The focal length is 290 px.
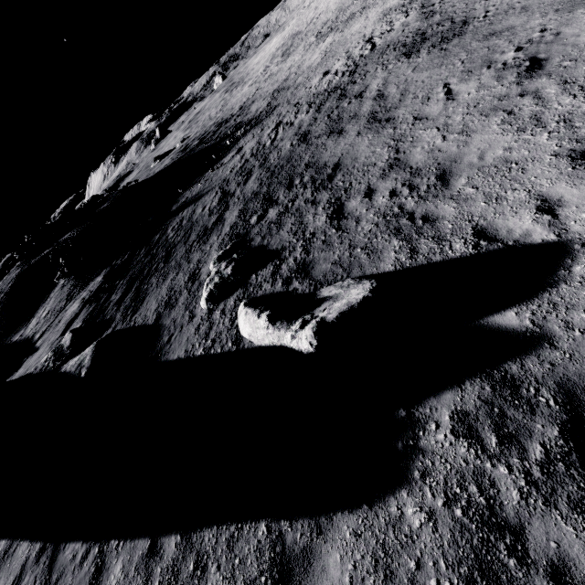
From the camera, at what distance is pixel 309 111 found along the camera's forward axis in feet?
52.5

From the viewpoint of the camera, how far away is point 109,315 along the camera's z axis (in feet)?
42.6

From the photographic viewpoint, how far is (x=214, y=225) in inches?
523

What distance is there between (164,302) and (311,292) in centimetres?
660

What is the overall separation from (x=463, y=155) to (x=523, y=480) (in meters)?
6.73

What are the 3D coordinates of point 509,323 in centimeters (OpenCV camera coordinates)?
(320, 45, 431)

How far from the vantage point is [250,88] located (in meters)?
44.0

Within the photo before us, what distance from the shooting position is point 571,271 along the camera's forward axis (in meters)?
4.27

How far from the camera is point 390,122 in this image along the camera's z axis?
10062 millimetres

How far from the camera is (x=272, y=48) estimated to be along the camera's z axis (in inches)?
2470

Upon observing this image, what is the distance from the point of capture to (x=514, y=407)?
3699 millimetres

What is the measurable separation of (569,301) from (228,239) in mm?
9921

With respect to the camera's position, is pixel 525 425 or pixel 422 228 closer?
pixel 525 425

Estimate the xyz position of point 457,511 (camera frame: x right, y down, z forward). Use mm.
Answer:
(1913, 2538, 3391)

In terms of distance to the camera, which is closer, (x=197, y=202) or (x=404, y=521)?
(x=404, y=521)

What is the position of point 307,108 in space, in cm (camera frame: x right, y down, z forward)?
(86, -1053, 1672)

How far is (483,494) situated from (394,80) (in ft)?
46.4

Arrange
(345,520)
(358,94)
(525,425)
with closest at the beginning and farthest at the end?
(525,425) < (345,520) < (358,94)

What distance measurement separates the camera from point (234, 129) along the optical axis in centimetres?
2542

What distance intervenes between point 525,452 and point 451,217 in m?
4.45

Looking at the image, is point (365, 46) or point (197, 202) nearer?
point (197, 202)

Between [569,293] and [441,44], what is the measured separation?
12404 millimetres

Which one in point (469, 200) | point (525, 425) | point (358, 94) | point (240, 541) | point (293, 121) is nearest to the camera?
point (525, 425)
